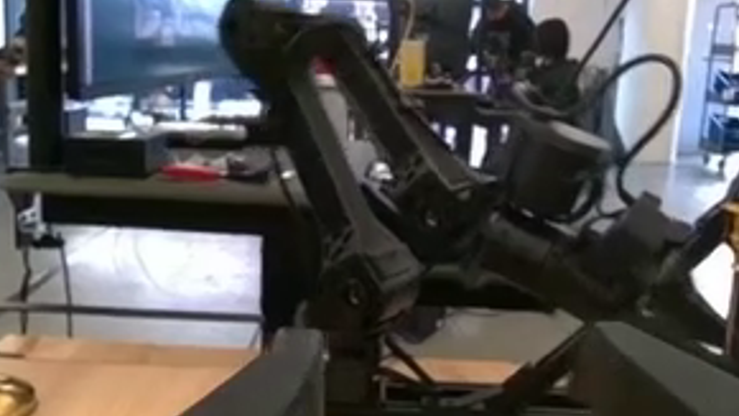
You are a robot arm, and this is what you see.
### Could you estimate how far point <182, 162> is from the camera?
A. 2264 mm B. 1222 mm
B

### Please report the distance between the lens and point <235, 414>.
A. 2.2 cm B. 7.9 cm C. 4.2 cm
B

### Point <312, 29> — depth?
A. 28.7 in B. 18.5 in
A

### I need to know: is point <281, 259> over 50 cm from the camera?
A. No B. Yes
B

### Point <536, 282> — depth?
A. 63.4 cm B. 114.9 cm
A

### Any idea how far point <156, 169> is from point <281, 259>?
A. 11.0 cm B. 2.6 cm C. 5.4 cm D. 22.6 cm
D

